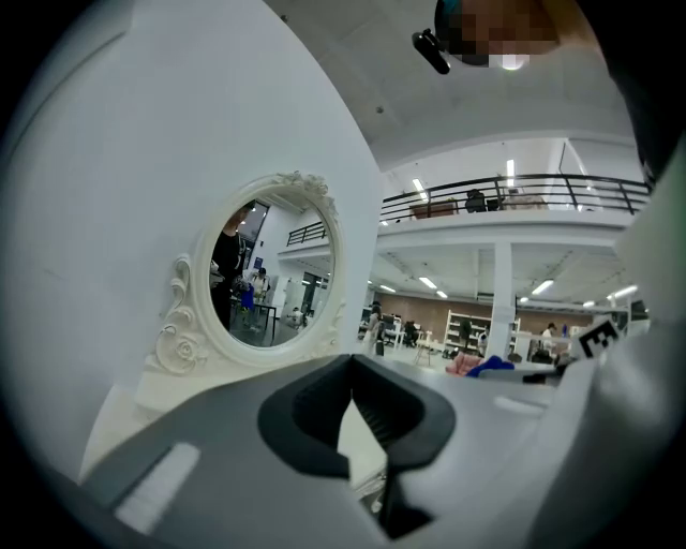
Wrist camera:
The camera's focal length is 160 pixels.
Of the surface at (x=390, y=127) and the surface at (x=215, y=190), the one nearer the lens is the surface at (x=215, y=190).
From the viewpoint of this photo, the surface at (x=434, y=203) is 277 cm away.
Along the optical axis, the surface at (x=276, y=164) is offset behind the surface at (x=245, y=146) by 8 cm.
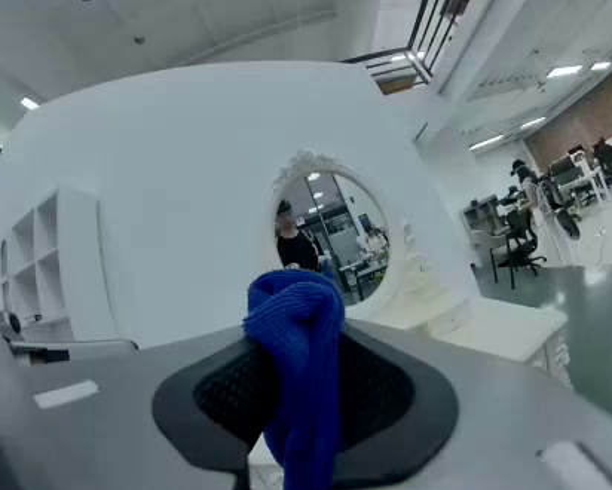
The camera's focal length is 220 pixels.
From the viewpoint of this photo, the surface at (x=225, y=94) is 98 cm away.
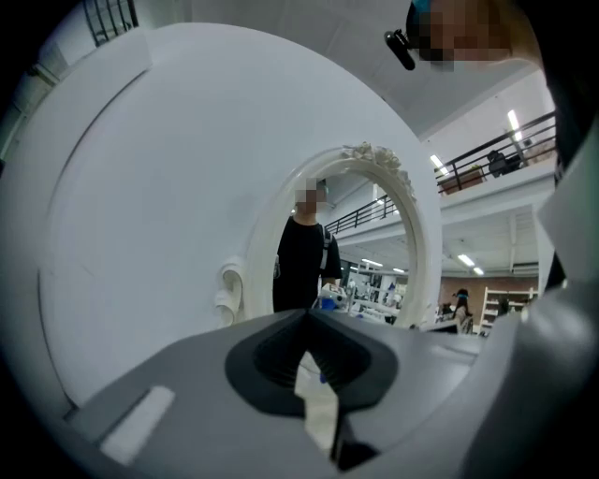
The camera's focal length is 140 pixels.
From the viewpoint of this photo, the surface at (x=315, y=132) is 32 cm away.
